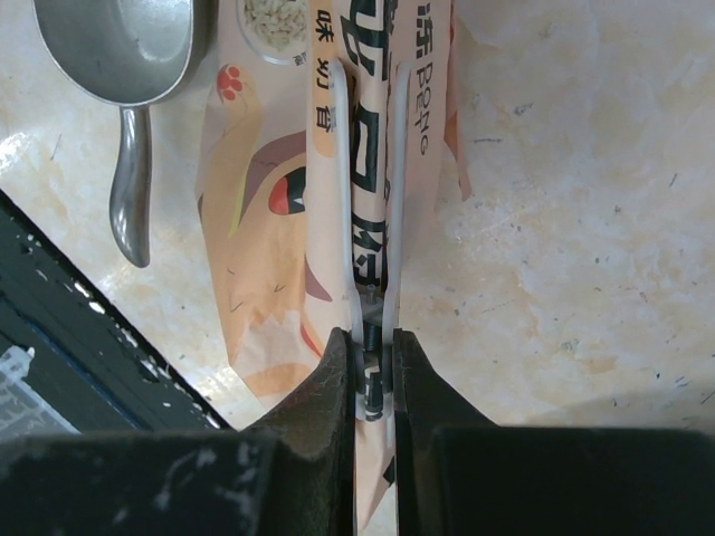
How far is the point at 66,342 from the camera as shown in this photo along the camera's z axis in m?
0.391

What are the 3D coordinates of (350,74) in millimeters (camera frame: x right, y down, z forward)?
(-1, -46, 114)

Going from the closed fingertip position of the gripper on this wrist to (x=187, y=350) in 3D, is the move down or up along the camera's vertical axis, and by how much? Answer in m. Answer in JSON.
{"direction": "down", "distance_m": 0.040}

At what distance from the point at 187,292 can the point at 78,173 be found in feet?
0.332

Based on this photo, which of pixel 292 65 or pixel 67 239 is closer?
pixel 292 65

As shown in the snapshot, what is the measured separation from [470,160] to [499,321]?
4.22 inches

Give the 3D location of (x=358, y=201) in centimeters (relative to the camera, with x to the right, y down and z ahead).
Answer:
(0.0, -1.8, 12.9)

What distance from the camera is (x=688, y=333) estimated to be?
0.929ft

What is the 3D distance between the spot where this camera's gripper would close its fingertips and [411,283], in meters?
0.163

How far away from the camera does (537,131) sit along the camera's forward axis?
25.2cm

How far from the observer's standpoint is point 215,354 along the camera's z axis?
1.214 ft

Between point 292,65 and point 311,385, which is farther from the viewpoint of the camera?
point 292,65

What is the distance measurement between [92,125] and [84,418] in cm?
25.0

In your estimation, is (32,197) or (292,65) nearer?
(292,65)

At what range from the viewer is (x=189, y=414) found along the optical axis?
1.321 ft

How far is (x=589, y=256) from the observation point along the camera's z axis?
27.6cm

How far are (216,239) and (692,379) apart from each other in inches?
12.07

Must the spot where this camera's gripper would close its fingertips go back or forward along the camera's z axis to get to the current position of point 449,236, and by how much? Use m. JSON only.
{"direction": "forward", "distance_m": 0.141}

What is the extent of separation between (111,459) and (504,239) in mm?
272

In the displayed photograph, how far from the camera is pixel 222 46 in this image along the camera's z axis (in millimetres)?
245

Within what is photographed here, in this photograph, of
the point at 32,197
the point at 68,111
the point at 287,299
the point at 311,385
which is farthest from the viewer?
the point at 32,197

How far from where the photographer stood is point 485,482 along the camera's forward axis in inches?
1.21

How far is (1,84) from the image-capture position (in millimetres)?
308

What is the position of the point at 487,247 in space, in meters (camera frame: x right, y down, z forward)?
(0.079, -0.013, 0.288)

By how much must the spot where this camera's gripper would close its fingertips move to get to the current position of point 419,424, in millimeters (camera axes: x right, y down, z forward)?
(1, 3, -73)

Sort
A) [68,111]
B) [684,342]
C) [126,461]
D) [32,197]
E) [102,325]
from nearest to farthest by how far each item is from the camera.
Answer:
[126,461], [684,342], [68,111], [32,197], [102,325]

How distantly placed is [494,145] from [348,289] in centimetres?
16.4
